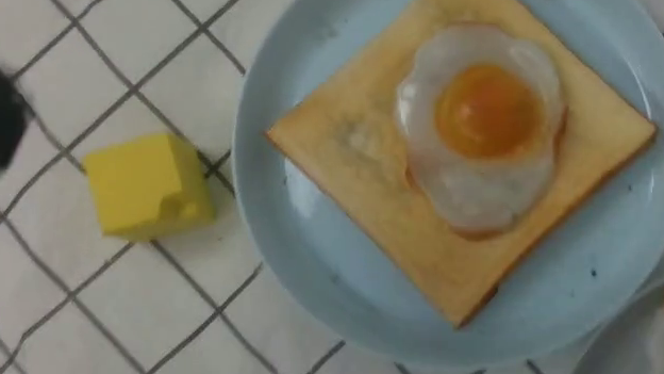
### If you measured straight from the point at (221, 9) to the point at (532, 194) with a ruler, what would you get? Use a full sentence.
Taking depth into account, the point at (221, 9) and the point at (532, 194) are 6.4 inches apart.

### is the point at (288, 61) closer than 10 inches to the camera
no

### The point at (532, 194) and the point at (221, 9): which is further from the camera? Use a full sentence.
In this photo, of the point at (532, 194) and the point at (221, 9), the more distant one is the point at (221, 9).

### Depth reading at the point at (440, 101)? Use a full sentence.
The camera sees the point at (440, 101) at a depth of 15.1 inches.

### Between the point at (440, 101) and the point at (110, 339), how far is it? Use a full sentence.
Going straight from the point at (110, 339) to the point at (440, 101) covers 6.8 inches.

